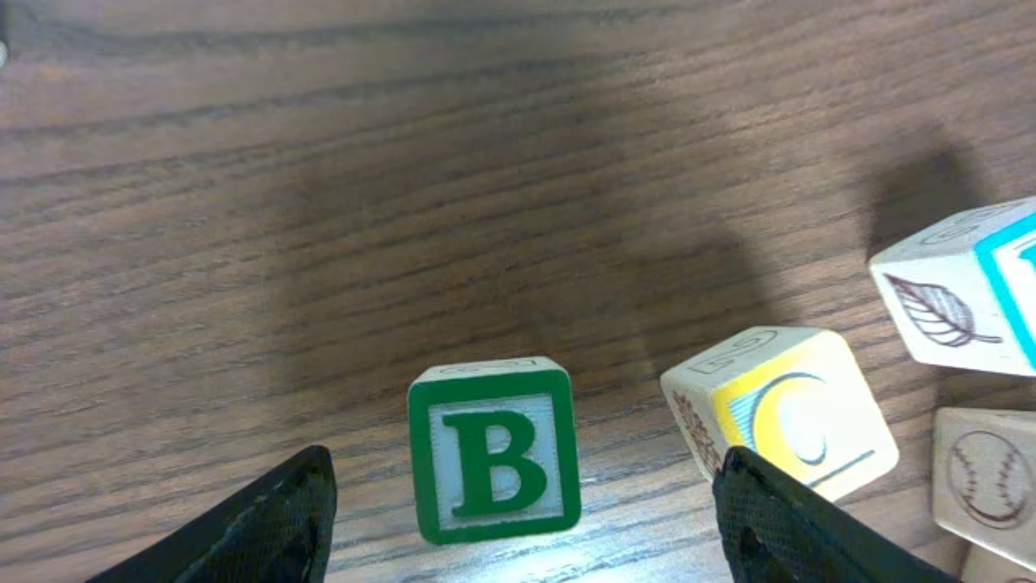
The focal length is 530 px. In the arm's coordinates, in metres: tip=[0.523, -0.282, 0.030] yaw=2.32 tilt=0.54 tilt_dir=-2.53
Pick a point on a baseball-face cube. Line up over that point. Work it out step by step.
Baseball-face cube: at (988, 478)
Where the gripper would land: (517, 478)
Gap right in the picture ≈ 0.107 m
Gap up in the picture ≈ -0.005 m
Picture right, in the arm's axes = (cos(yaw), sin(yaw)) = (cos(2.32), sin(2.32)) = (-0.681, 0.732)
Picture up, in the arm's axes = (-sin(yaw), cos(yaw)) = (-0.732, -0.681)
Move = gap right × picture right + gap up × picture up = 0.107 × (-0.681, 0.732) + (-0.005) × (-0.732, -0.681) = (-0.069, 0.082) m
Target = tip + move = (0.523, -0.282) + (-0.069, 0.082) = (0.454, -0.200) m
Length of the move = √((-0.069)² + 0.082²) = 0.107 m
Lined up before the move (within 0.02 m)? 0.107 ≥ 0.02, so no
